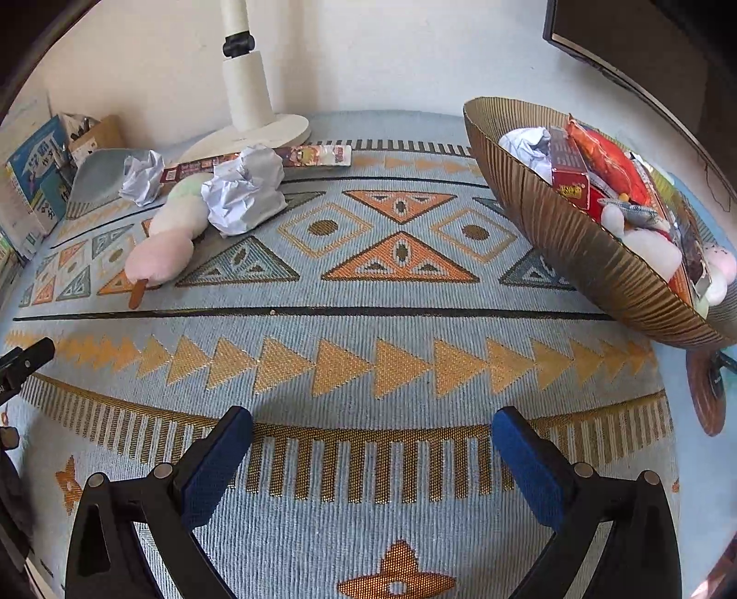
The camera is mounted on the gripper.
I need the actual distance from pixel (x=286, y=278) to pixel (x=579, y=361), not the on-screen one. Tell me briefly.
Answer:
Close to 17.0 centimetres.
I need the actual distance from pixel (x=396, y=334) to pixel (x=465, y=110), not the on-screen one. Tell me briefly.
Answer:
Close to 14.5 centimetres.
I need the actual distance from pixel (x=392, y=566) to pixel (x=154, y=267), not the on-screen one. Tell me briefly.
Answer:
Close to 19.4 centimetres.
